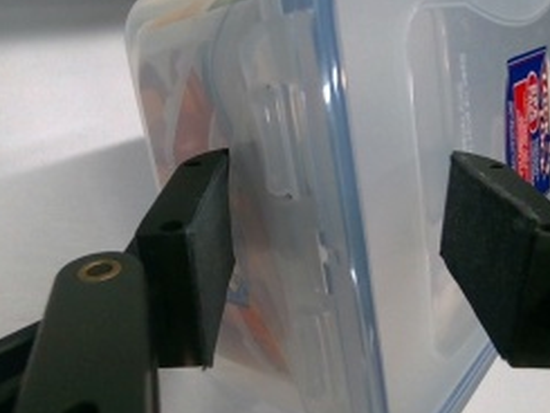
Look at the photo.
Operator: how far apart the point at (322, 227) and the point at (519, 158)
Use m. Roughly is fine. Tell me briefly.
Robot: The distance is about 0.13 metres.
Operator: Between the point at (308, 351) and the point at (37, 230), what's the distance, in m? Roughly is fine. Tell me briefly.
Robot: They're about 0.08 metres apart.
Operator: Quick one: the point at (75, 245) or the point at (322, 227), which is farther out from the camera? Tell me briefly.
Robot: The point at (75, 245), I'd say.
